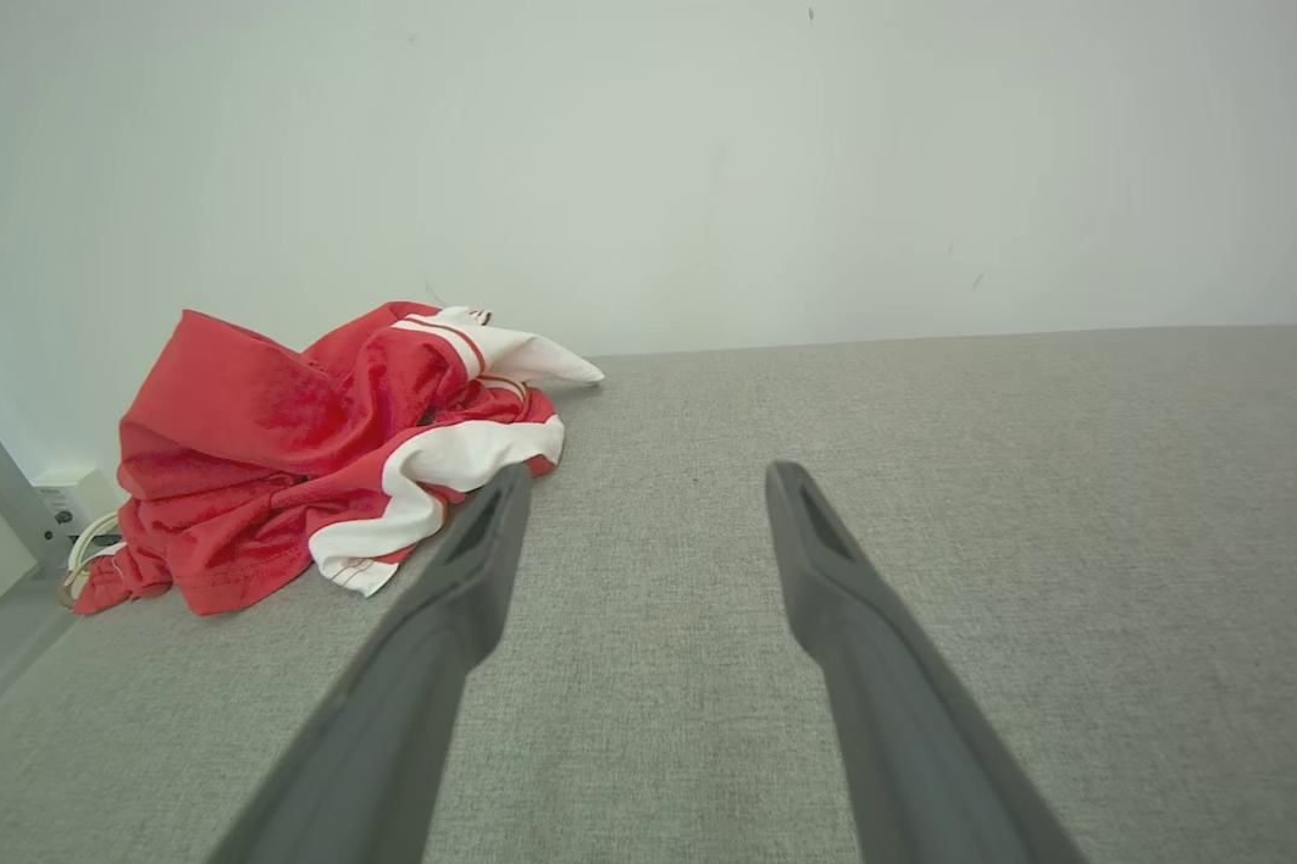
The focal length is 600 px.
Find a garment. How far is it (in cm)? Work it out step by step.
Position in the image: (301, 455)
Edge pixels: (121, 466), (561, 448)
Size in pixels = sqrt((561 - 121)^2 + (466 - 448)^2) = 440 px
Real size ≈ 19.8 cm
Depth = focal length * real size / size in pixels = 600 * 19.8 / 440 = 27.0 cm
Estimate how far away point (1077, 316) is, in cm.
57.8
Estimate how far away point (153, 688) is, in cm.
23.1
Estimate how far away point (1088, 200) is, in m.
0.53
